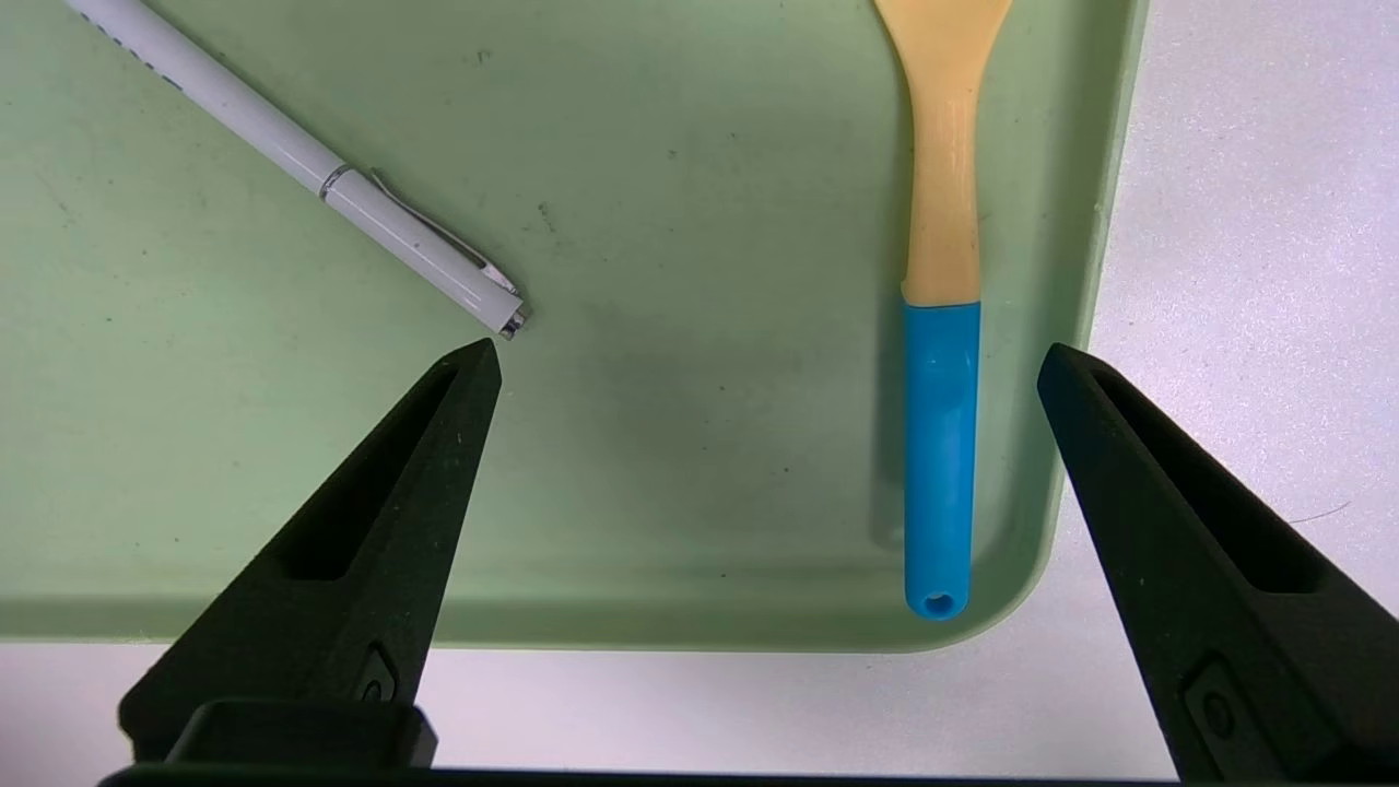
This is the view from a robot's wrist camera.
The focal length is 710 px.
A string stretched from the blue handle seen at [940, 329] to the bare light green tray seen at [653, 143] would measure 6.8 centimetres.
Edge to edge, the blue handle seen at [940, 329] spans 1.4 centimetres.
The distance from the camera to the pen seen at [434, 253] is 14.8 centimetres.
